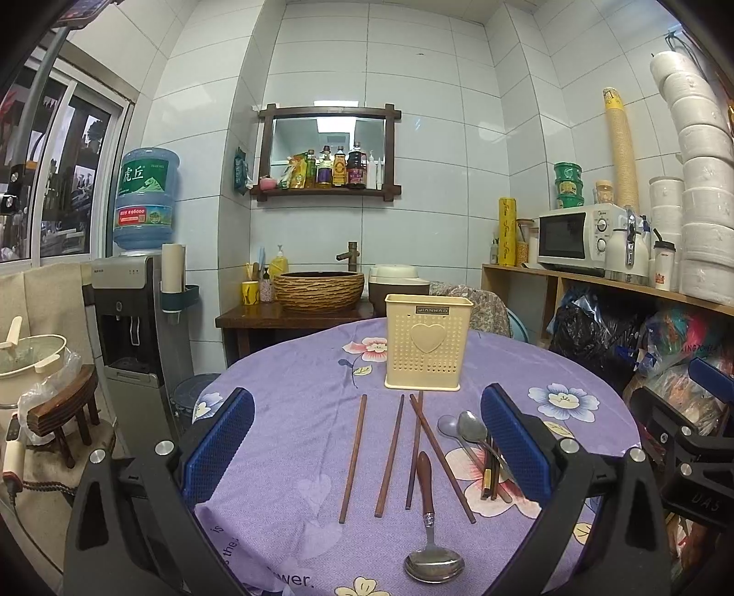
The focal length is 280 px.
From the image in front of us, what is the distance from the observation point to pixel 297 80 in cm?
120.3

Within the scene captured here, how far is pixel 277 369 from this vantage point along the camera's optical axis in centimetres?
53.0

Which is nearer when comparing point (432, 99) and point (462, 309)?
point (462, 309)

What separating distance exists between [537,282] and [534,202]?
42.8 cm

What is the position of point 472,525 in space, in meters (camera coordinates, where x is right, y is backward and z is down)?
(0.096, -0.186, 0.198)

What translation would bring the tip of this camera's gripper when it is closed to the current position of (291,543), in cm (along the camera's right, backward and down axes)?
(-6.3, -3.7, 16.2)

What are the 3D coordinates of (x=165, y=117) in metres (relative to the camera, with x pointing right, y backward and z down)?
(-0.937, -0.816, -0.883)

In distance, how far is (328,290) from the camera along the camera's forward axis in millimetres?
1025

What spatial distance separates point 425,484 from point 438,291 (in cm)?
98.7

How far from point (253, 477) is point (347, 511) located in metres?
0.108

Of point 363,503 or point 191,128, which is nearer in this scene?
point 363,503

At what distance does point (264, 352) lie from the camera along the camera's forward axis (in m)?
0.609

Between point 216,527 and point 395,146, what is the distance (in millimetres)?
1621

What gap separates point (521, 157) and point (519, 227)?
44.2 cm

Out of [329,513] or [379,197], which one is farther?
[379,197]

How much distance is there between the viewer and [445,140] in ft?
4.459

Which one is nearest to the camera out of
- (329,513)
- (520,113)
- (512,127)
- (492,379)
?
(329,513)

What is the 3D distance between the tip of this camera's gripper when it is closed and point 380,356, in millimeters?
486

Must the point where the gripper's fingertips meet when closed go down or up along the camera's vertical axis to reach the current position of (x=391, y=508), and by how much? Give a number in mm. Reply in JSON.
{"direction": "down", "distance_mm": 155}

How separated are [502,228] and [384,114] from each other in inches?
34.42

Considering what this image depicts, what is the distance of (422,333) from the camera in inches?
17.44

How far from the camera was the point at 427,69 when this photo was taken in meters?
1.248

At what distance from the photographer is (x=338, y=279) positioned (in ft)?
3.387

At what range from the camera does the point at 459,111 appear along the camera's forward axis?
1.325 meters

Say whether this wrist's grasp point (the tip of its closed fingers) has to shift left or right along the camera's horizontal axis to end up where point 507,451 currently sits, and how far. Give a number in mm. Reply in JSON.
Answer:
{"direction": "right", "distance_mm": 51}

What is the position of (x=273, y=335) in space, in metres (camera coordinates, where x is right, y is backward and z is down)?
(-0.397, -1.142, 0.115)

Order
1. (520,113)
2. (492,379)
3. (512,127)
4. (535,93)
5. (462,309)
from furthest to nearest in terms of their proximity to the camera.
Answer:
1. (512,127)
2. (520,113)
3. (535,93)
4. (492,379)
5. (462,309)
